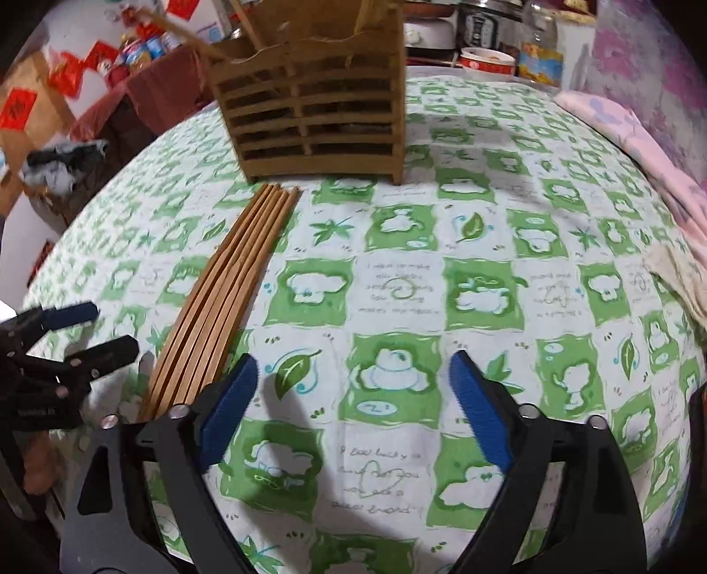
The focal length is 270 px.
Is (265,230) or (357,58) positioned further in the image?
(265,230)

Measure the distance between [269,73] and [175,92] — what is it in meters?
1.903

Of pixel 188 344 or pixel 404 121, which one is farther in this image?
pixel 404 121

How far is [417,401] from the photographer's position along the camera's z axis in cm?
10.6

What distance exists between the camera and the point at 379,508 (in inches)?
3.16

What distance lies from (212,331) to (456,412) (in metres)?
0.131

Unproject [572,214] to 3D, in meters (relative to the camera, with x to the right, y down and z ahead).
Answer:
(0.170, -0.053, 0.157)

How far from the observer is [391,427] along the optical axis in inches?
3.99

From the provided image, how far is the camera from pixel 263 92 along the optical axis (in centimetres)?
15.5

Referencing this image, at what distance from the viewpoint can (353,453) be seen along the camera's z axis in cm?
9.6

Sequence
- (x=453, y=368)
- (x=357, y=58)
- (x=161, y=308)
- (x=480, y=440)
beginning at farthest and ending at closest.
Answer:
(x=161, y=308), (x=357, y=58), (x=453, y=368), (x=480, y=440)

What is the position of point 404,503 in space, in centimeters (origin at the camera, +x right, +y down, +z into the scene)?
(2.0, 8.8, 8.1)

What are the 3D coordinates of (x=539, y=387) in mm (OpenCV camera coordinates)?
(86, 49, 98)

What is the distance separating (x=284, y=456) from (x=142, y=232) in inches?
9.82

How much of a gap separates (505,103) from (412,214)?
331 millimetres

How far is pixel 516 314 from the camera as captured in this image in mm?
121

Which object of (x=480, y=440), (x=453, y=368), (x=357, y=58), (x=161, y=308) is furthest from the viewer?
(x=161, y=308)

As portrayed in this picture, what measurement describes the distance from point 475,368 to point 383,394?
4.1 centimetres

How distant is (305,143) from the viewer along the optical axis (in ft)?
0.606

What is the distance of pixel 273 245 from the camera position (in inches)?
6.77

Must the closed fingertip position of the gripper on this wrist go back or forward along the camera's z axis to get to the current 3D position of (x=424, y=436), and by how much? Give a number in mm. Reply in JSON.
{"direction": "back", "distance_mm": 32}

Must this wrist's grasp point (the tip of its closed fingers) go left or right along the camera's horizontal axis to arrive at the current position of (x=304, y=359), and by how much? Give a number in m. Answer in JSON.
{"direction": "left", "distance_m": 0.025}

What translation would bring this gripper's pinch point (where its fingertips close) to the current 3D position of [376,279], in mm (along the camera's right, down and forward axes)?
(11, -38, 16)

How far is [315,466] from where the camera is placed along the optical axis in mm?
94

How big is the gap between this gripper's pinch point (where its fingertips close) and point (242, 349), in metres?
0.059

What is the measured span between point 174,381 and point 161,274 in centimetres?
9.5

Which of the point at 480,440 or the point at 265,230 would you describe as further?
the point at 265,230
